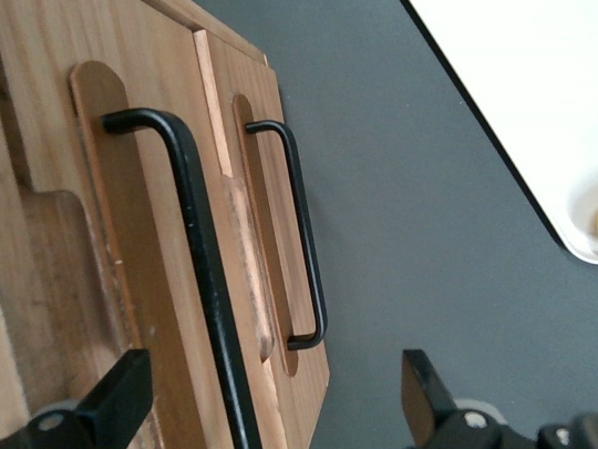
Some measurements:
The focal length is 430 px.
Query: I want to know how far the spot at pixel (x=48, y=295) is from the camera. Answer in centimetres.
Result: 13.3 centimetres
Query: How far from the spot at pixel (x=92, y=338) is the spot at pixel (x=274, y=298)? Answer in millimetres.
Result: 168 millimetres
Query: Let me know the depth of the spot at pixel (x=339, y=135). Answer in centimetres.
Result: 41.6 centimetres
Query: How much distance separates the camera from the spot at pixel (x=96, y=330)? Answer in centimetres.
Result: 15.0 centimetres
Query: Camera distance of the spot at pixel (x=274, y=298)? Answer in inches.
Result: 12.0 inches
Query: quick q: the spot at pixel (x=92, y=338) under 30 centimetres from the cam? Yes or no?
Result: yes
